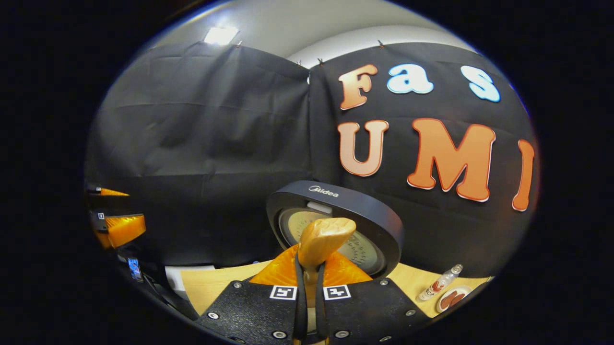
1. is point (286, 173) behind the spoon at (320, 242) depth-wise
Yes.
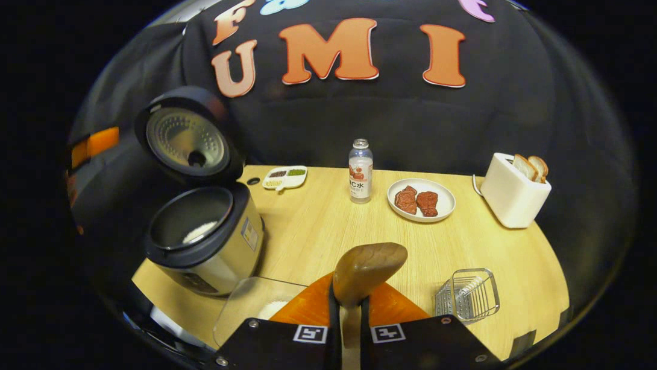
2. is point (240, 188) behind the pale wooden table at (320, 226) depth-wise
No.
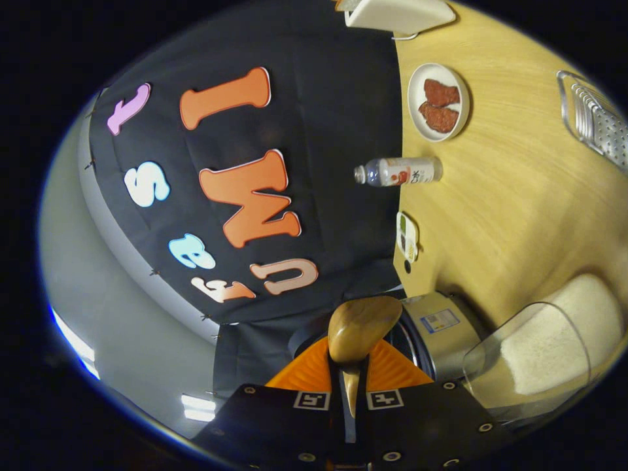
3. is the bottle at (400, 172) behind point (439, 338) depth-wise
Yes.
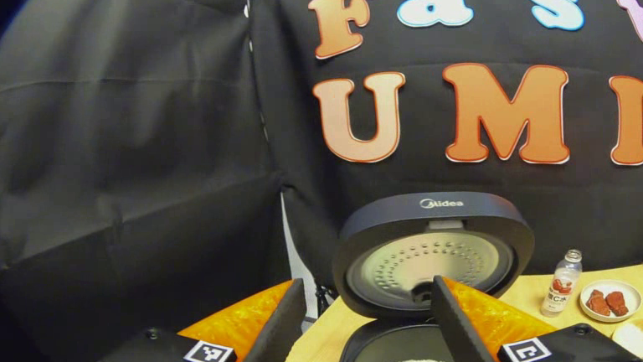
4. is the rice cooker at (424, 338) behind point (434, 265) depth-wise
Yes.
